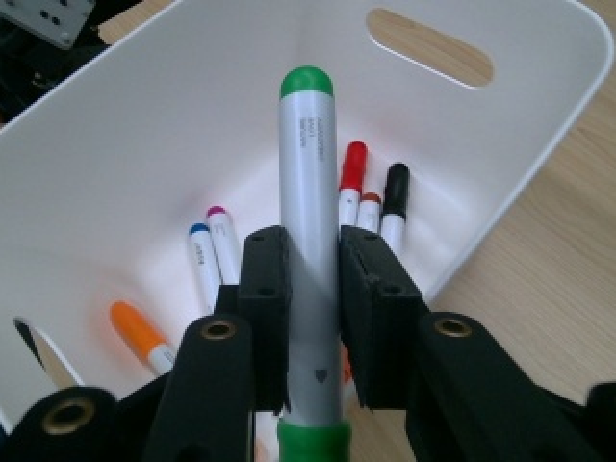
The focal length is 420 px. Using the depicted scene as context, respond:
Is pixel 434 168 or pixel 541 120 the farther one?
pixel 434 168

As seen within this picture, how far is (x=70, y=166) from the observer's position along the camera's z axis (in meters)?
0.211

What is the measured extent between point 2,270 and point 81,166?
65mm

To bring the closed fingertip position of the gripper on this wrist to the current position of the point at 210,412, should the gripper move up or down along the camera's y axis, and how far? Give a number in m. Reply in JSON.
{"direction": "down", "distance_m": 0.017}

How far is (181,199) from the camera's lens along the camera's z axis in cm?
28.7

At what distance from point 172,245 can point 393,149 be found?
0.579 feet

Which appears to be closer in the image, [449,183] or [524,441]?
[524,441]

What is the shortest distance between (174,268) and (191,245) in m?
0.021

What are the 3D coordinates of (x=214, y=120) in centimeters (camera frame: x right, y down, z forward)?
(-6.1, -7.2, 27.0)

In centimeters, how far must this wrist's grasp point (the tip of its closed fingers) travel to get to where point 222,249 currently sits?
19.0

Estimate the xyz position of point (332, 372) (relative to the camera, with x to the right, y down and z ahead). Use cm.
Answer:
(0.5, 3.2, 9.6)

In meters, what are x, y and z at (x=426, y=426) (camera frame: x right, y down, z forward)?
(0.020, 0.033, 0.071)

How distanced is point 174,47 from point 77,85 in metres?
0.055

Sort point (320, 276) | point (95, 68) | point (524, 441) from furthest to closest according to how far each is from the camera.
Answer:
point (95, 68), point (320, 276), point (524, 441)

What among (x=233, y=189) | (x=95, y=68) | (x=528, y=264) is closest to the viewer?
(x=95, y=68)

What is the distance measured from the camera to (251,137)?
305mm

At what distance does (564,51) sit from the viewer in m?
0.188

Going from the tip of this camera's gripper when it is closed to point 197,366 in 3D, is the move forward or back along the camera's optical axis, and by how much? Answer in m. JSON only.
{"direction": "back", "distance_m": 0.052}

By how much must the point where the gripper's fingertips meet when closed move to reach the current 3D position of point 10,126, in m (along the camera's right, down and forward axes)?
(-0.135, -0.054, 0.066)

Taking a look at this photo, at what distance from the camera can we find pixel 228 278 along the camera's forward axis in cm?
28.0

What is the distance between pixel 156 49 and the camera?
21.2 cm

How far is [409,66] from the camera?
0.854 feet

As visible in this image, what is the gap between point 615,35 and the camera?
372 millimetres

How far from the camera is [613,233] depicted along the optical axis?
28.8 centimetres

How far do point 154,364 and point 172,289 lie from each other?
0.055 meters

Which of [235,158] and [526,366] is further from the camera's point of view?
[235,158]

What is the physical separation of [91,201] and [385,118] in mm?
203
